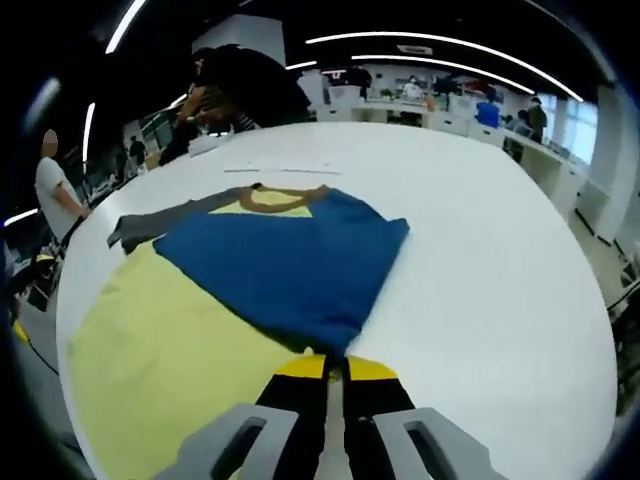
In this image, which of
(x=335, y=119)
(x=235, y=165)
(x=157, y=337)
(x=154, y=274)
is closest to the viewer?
(x=157, y=337)

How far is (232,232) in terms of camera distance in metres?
0.199

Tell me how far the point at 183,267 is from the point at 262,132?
2.747 feet

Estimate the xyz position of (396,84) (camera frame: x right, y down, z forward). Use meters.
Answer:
(1.451, -3.780, 3.379)

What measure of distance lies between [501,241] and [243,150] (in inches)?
26.29

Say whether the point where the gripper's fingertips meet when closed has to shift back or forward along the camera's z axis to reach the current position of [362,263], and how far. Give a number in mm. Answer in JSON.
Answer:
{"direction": "forward", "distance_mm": 31}

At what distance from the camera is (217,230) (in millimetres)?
206

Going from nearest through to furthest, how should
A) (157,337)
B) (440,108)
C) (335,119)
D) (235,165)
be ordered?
1. (157,337)
2. (235,165)
3. (440,108)
4. (335,119)

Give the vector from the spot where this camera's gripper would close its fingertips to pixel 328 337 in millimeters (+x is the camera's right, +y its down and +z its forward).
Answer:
(-12, -10, -16)

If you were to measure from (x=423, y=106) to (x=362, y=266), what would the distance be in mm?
2152

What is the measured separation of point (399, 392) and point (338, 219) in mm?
167

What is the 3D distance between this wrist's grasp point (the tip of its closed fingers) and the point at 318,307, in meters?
0.030

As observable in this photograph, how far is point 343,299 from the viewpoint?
0.134 m

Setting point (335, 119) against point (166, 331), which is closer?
point (166, 331)

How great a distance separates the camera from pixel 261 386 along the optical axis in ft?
0.314

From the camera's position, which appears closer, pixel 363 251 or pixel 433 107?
pixel 363 251

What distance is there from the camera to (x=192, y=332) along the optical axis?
12.0cm

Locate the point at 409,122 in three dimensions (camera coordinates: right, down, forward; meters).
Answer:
(1.546, -2.617, 3.361)

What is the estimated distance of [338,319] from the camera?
12.3 cm

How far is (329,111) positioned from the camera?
1.850 metres

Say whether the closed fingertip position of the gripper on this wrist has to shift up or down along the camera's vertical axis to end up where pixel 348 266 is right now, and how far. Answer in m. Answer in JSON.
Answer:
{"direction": "up", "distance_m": 0.047}

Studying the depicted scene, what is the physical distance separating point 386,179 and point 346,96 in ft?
6.781

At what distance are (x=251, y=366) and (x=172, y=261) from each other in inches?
6.04

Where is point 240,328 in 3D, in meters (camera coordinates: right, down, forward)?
(-0.058, 0.047, 0.123)

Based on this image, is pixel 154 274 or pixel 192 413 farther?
pixel 154 274

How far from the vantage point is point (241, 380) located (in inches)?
3.87

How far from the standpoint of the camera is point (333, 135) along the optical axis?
21.87 inches
